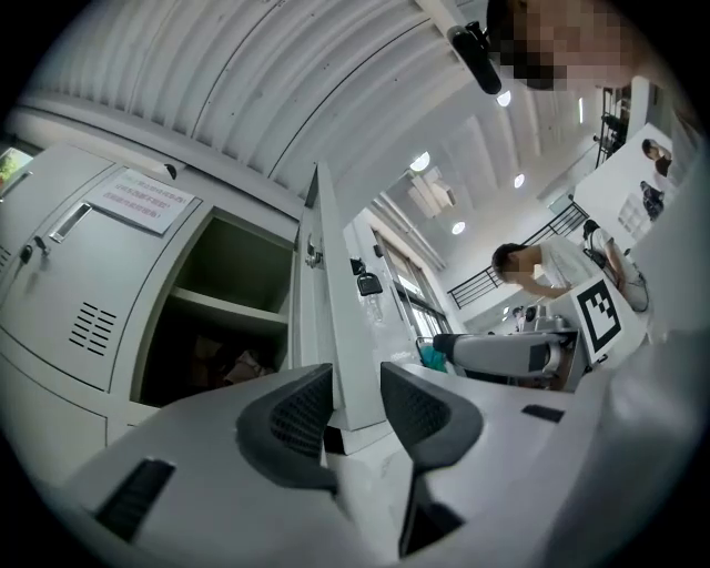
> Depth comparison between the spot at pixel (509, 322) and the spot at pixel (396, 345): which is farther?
spot at pixel (509, 322)
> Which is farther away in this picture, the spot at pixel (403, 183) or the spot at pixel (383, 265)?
spot at pixel (403, 183)
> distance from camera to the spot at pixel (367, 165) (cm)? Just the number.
104
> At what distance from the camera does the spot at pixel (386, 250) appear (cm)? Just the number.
391
